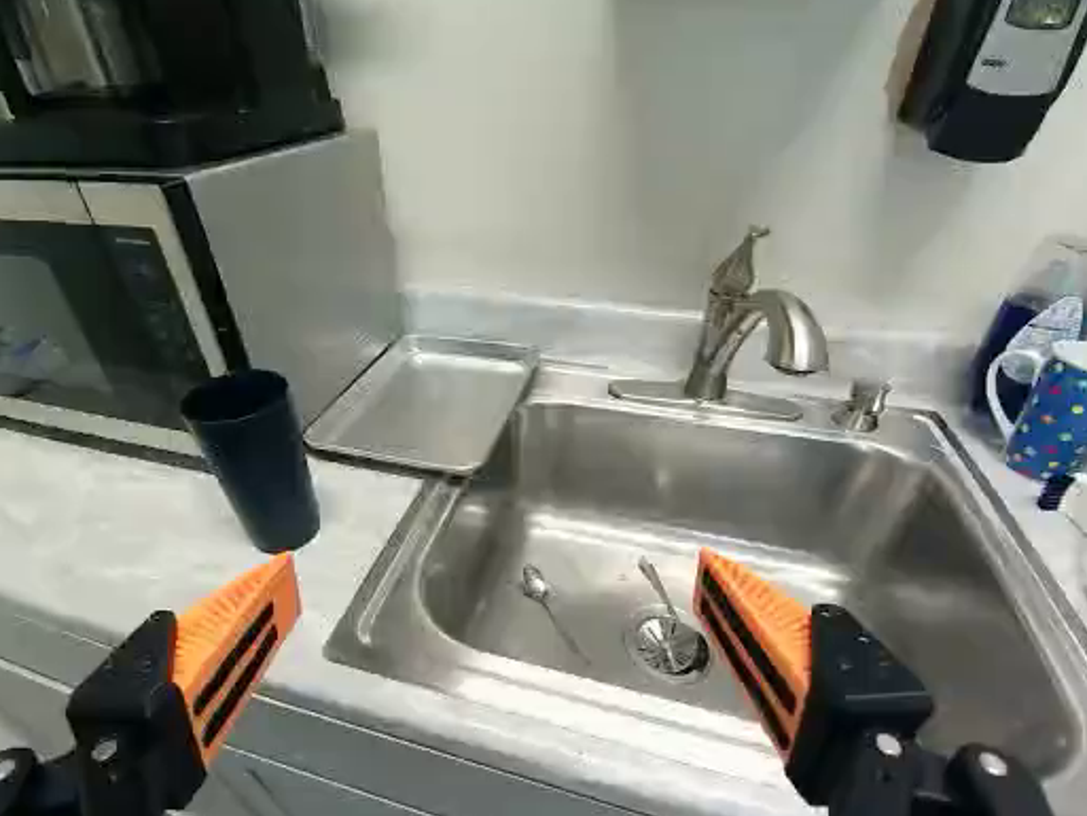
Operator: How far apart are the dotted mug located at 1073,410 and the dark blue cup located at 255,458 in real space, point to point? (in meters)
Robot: 0.823 meters
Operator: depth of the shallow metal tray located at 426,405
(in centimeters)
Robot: 72.3 centimeters
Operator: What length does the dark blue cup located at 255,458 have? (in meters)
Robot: 0.180 meters
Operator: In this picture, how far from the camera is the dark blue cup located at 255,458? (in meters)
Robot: 0.435 meters
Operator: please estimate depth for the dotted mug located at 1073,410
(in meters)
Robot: 0.516 meters
